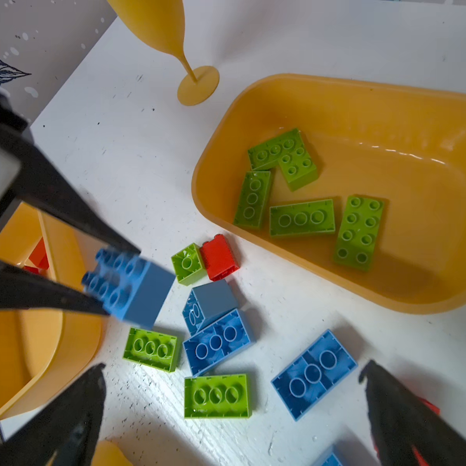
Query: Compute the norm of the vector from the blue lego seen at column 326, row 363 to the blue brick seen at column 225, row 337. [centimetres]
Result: 8.9 cm
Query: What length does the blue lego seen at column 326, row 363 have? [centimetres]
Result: 6.3 cm
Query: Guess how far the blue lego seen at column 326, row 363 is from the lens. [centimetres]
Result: 21.0 cm
